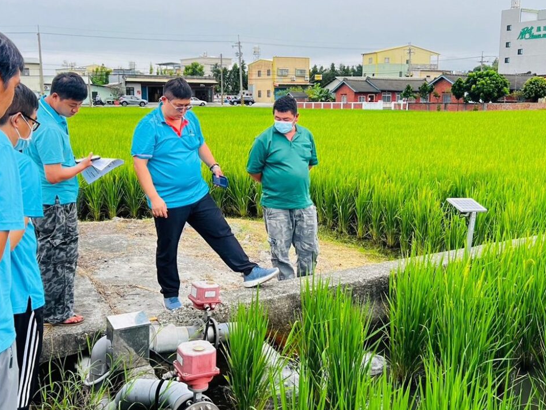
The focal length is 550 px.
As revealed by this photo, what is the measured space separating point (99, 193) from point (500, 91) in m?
35.5

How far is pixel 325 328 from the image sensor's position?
7.26 feet

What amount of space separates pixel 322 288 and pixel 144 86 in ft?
181

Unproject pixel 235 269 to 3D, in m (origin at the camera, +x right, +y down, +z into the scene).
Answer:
(-0.23, 0.39, 3.37)

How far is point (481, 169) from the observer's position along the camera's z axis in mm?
6471

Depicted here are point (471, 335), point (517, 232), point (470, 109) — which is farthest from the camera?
point (470, 109)

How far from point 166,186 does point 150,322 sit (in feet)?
3.76

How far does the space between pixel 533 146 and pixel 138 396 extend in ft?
30.5

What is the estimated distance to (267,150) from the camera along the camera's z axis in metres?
3.66

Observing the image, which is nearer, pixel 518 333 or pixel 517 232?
pixel 518 333

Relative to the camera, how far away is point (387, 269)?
10.1 ft

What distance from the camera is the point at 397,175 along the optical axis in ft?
19.7

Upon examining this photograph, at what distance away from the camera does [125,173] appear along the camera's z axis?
6.41m

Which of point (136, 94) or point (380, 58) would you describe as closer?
point (136, 94)

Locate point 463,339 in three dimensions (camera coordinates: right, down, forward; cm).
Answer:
(75, 53, 219)

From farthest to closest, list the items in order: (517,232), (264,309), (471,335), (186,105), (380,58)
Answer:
(380,58)
(517,232)
(186,105)
(264,309)
(471,335)

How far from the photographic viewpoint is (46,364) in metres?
2.47

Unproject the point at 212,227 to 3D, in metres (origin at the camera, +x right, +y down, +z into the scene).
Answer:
(-0.38, 0.14, 3.43)

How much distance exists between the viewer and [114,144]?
31.2ft

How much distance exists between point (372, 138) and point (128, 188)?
6547mm

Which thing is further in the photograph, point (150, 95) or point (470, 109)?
point (150, 95)

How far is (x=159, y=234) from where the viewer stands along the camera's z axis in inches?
131

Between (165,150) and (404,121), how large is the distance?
17.2 meters
